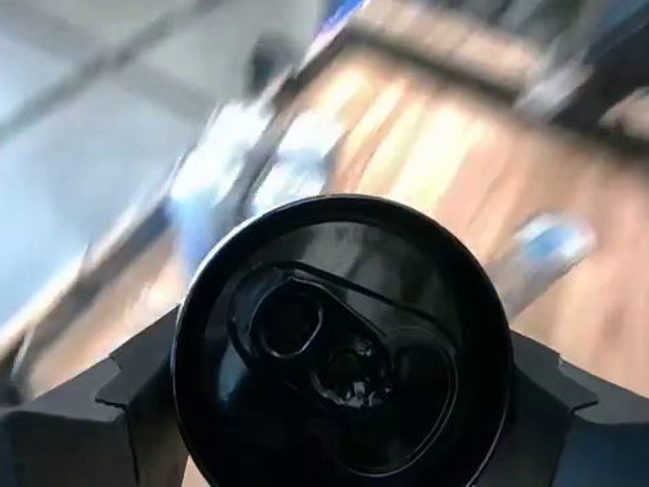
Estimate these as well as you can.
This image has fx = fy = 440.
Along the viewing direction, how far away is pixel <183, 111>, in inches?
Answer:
about 72.4 in
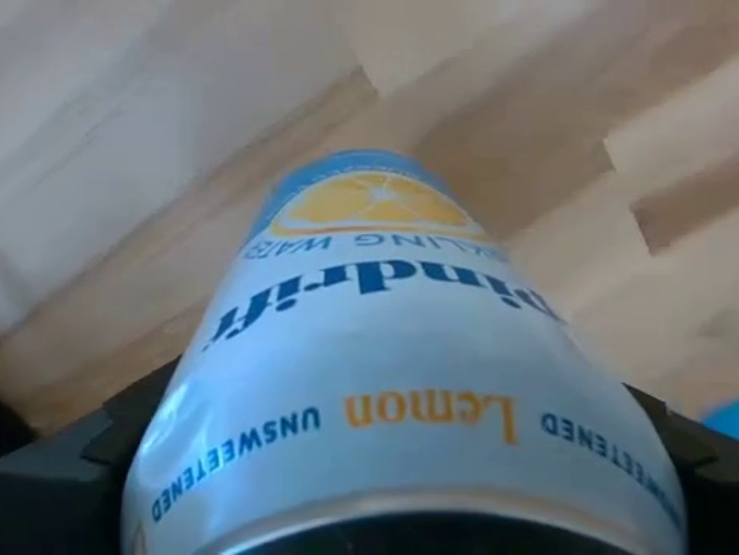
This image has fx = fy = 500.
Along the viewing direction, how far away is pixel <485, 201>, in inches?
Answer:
about 6.1 in
